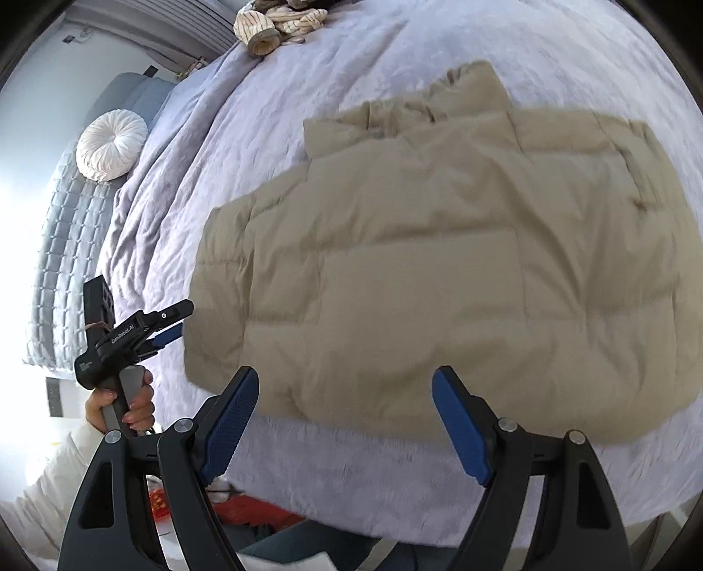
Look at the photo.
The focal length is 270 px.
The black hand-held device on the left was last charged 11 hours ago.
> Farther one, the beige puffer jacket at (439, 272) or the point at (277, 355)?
the point at (277, 355)
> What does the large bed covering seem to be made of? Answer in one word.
Fabric
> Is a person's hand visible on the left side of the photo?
Yes, a hand is visible there, holding a black device.
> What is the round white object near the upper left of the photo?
A round pleated cushion
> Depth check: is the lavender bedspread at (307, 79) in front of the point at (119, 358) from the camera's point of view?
no
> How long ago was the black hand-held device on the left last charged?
11 hours ago
